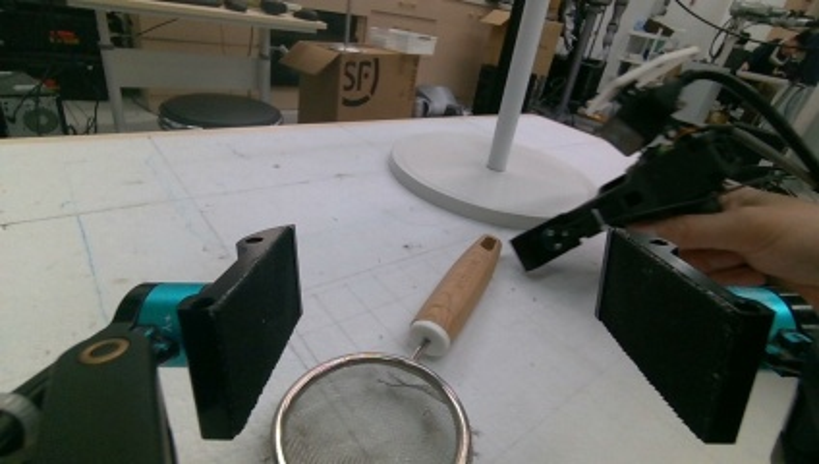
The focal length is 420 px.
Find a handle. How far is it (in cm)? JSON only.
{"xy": [441, 316], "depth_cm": 20.2}
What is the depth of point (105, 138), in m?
0.360
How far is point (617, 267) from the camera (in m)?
0.096
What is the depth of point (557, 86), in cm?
344.2
